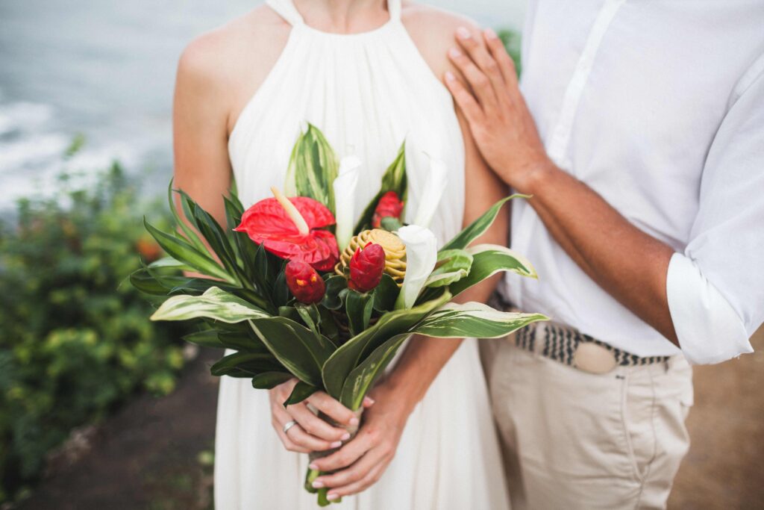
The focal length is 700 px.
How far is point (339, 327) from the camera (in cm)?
70.0
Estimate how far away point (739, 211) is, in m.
0.73
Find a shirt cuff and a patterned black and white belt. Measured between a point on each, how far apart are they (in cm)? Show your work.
Shirt cuff: at (703, 316), depth ≈ 74.5 cm
Patterned black and white belt: at (575, 348), depth ≈ 90.0 cm
Gap across the image ≈ 10.8 cm
Depth gap = 90.0 - 74.5 = 15.5 cm
Distance = sqrt(gap across the image^2 + depth gap^2) = sqrt(10.8^2 + 15.5^2) = 18.9 cm
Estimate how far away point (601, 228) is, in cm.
81.8
